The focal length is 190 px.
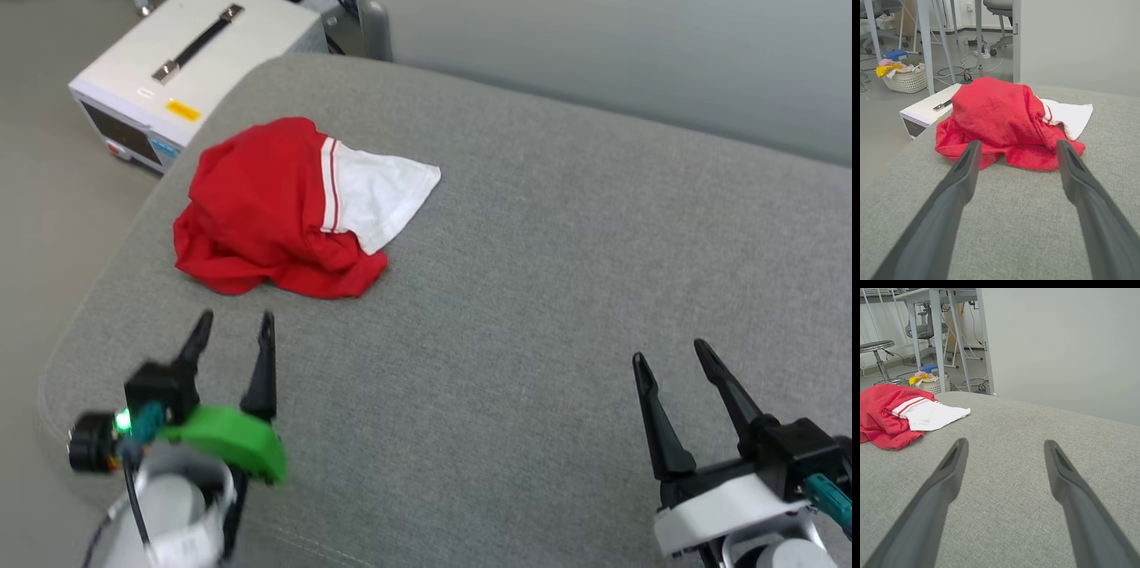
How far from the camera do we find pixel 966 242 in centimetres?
19.2

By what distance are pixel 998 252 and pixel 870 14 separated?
171.0 cm

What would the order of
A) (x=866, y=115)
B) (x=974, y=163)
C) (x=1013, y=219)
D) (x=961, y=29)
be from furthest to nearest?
(x=961, y=29)
(x=866, y=115)
(x=1013, y=219)
(x=974, y=163)

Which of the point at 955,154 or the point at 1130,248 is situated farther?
the point at 955,154

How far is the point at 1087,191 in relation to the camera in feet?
0.230

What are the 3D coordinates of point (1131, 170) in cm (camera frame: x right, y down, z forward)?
(16.5, 3.8, 22.8)

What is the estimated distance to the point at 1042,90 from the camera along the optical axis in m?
0.436

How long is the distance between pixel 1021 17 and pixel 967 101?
1.691 feet

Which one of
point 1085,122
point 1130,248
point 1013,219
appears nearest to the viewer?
point 1130,248

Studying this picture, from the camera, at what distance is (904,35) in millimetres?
2243

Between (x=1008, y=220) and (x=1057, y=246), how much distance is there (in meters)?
0.053

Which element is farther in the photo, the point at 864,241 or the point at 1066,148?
the point at 864,241

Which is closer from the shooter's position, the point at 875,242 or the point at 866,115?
the point at 875,242

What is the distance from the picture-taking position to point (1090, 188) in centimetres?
7.1

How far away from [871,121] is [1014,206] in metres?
1.183

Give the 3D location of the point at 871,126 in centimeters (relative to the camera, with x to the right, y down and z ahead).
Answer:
(-71.2, -8.0, 107.6)

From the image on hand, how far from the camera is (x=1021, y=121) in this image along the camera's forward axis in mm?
229

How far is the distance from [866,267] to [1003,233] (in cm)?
14.0

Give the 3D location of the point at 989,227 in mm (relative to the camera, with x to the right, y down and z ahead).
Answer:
(-10, 91, 199)

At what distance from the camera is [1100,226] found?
59mm

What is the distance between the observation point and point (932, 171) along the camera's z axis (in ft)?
0.872

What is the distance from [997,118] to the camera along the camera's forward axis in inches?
9.25

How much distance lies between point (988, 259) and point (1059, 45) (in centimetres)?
63.9
